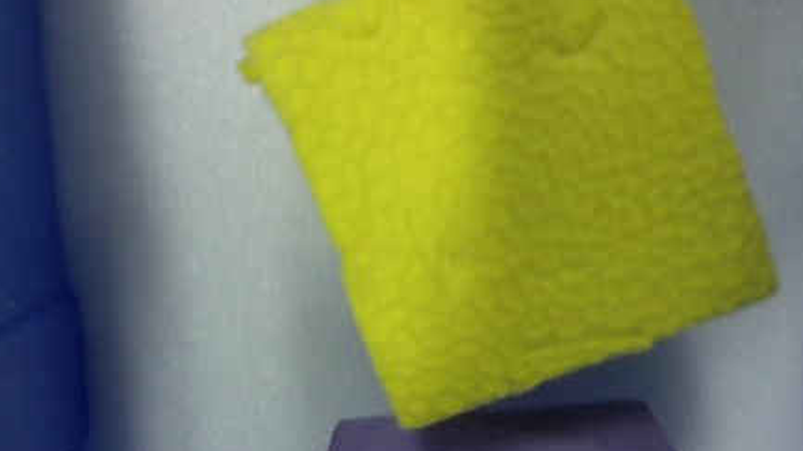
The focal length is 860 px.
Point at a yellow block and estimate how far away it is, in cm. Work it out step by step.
Position in the image: (501, 114)
Opposite edges: (335, 242), (711, 74)
Size in the image = sqrt((711 - 335)^2 + (242 - 74)^2) = 412 px
Real size ≈ 5.5 cm
Depth = focal length * real size / size in the image = 860 * 5.5 / 412 = 11.5 cm
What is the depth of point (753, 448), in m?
0.193
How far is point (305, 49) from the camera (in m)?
0.114
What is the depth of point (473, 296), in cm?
12.0
